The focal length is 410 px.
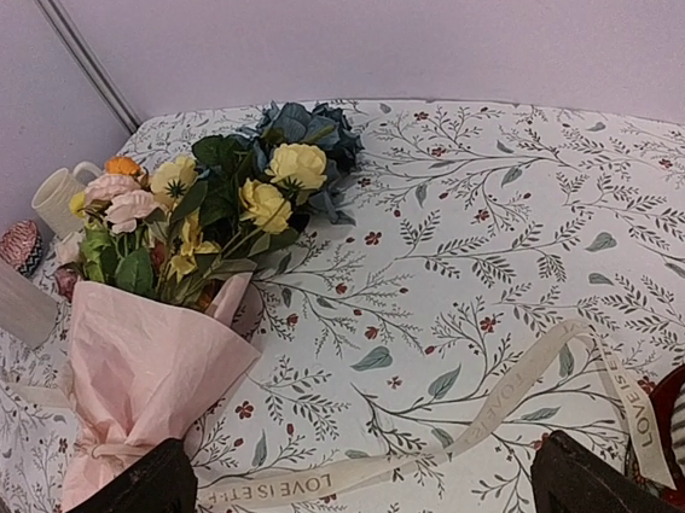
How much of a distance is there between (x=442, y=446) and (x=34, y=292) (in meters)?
0.55

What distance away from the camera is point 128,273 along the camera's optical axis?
36.4 centimetres

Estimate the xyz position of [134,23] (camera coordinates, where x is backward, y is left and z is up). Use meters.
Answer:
(-0.560, 0.356, 0.393)

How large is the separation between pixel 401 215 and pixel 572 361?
0.21 meters

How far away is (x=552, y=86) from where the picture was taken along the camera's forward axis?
40.8 centimetres

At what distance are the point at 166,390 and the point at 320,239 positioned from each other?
0.696 ft

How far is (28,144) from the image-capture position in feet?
1.99

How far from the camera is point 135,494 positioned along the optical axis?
0.07m

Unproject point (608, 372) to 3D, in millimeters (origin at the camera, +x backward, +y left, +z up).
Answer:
(-254, -197, -87)

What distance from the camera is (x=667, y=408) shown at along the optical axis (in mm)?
207

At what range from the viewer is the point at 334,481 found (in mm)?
276

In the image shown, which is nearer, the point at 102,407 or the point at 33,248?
the point at 102,407

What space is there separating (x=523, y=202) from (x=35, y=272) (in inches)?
29.88

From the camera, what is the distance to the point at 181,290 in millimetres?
368

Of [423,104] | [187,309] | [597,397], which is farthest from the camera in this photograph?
[423,104]

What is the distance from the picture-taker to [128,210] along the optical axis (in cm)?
38.0

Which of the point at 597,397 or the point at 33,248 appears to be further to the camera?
the point at 33,248

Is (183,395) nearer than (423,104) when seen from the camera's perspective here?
Yes

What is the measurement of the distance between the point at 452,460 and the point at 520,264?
0.566ft

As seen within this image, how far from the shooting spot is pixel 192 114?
708 mm

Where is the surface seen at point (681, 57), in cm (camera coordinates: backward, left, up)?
(-29.4, -35.7, 21.1)

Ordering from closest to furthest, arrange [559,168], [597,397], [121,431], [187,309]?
1. [597,397]
2. [121,431]
3. [187,309]
4. [559,168]

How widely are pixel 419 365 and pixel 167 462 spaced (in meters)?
0.25
